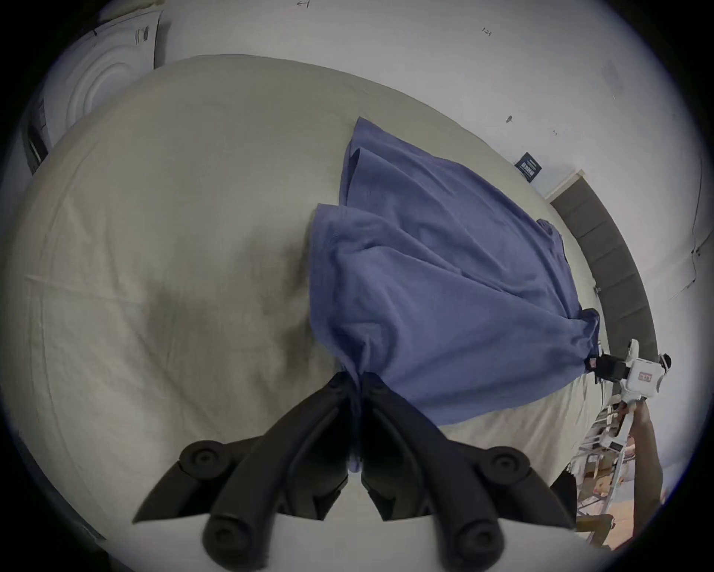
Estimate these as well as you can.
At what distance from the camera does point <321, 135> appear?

approximately 20.9 cm

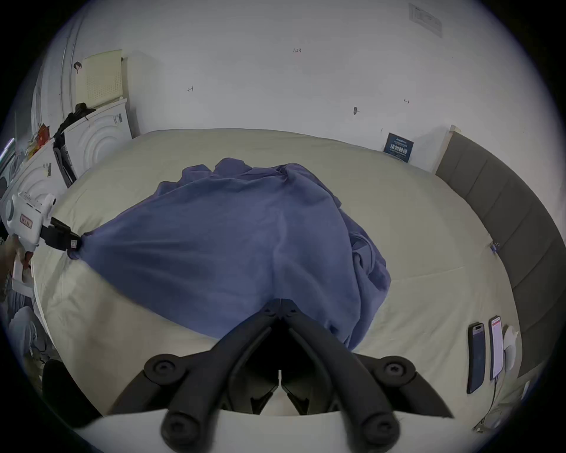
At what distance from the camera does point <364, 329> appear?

approximately 15.3 cm

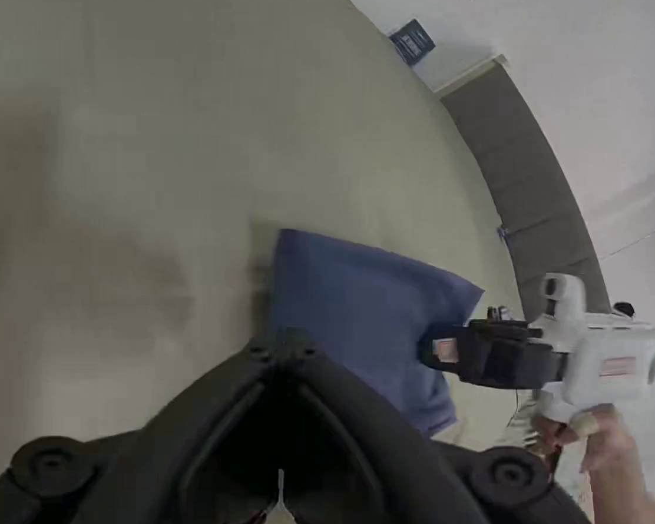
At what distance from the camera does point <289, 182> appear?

approximately 25.9 cm

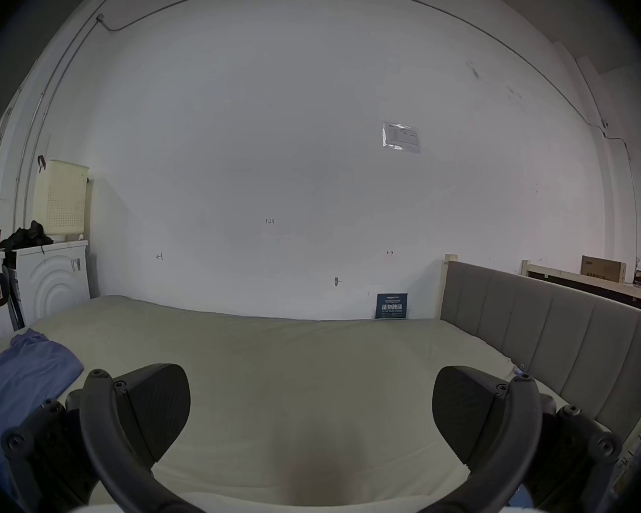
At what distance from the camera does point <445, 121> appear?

approximately 103.6 cm

